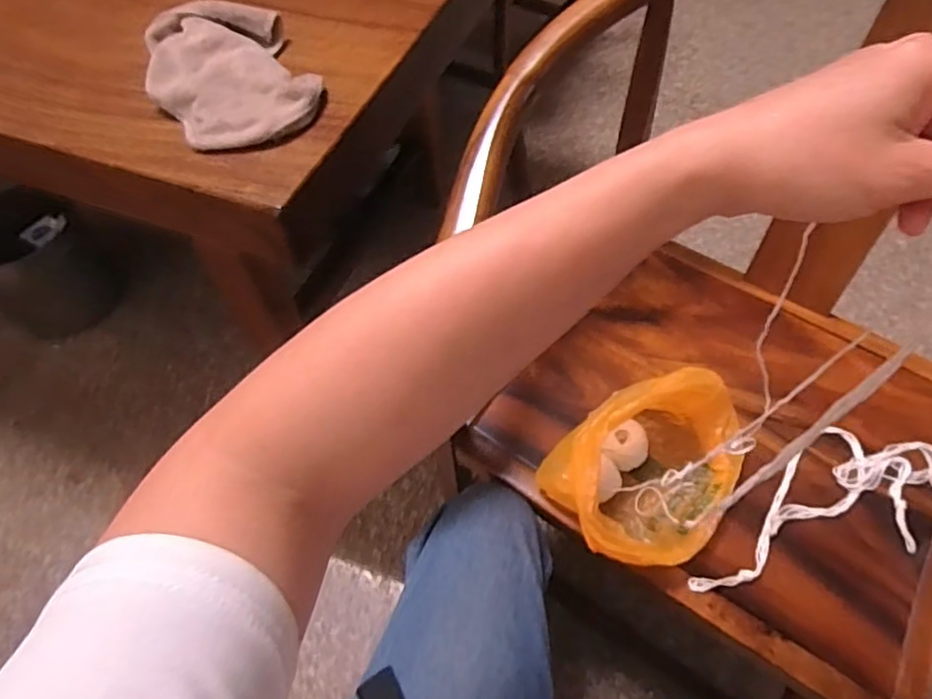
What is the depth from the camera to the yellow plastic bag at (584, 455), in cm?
61.8
